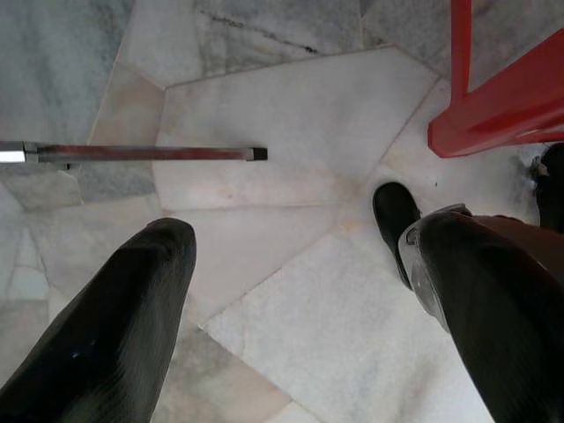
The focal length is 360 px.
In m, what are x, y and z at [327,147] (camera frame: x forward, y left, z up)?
(0.617, -0.073, 0.109)

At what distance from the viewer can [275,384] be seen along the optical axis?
0.68 meters

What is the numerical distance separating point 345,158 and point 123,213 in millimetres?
433

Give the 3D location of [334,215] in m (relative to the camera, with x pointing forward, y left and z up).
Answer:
(0.628, -0.086, -0.007)

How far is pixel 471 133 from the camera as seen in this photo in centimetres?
43.2

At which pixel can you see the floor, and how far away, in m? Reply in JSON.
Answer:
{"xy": [291, 291], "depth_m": 0.657}

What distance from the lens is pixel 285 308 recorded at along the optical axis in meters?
0.66

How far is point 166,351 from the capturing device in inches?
3.27

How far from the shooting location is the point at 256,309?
2.207ft

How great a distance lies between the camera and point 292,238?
64.5 centimetres

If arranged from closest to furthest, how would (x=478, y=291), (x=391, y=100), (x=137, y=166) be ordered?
(x=478, y=291), (x=391, y=100), (x=137, y=166)

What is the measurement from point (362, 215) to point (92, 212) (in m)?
0.52

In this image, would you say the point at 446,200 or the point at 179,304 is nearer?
the point at 179,304

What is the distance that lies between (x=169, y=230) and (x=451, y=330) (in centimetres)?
7.4

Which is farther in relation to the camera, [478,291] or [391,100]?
[391,100]

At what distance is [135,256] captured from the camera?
73mm

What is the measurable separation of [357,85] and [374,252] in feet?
0.93

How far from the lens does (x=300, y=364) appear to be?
2.198 feet
